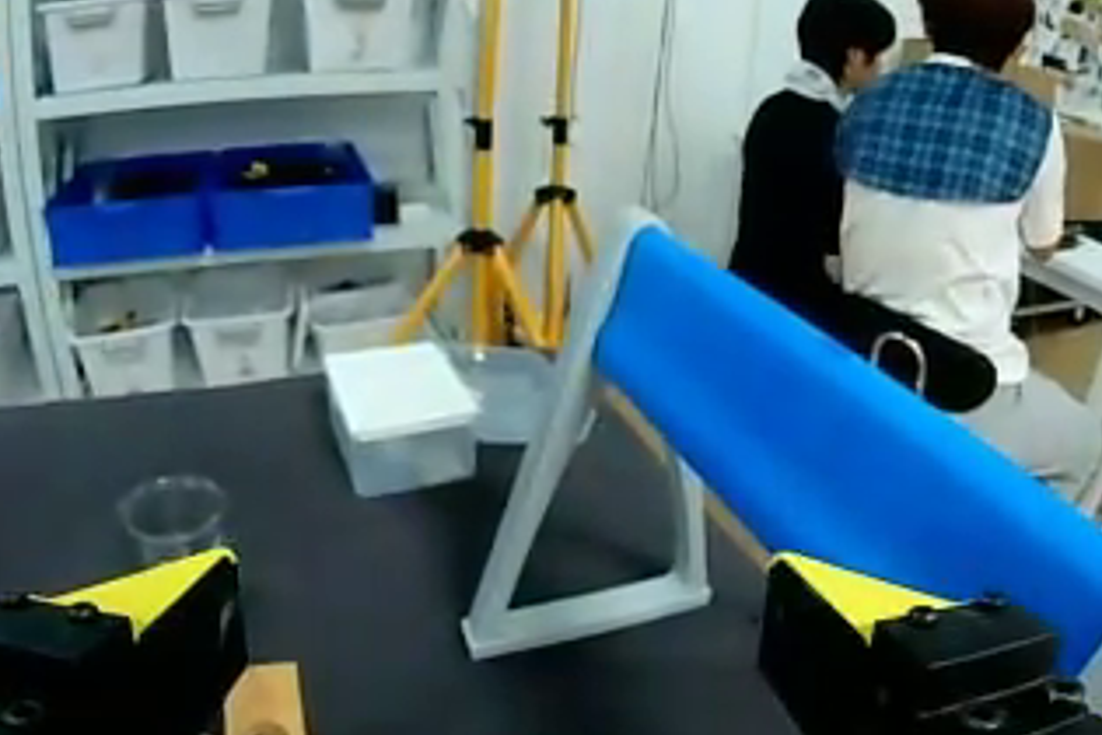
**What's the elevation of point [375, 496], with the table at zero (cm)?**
0.0 centimeters

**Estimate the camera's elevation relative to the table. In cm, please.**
35.8 centimeters

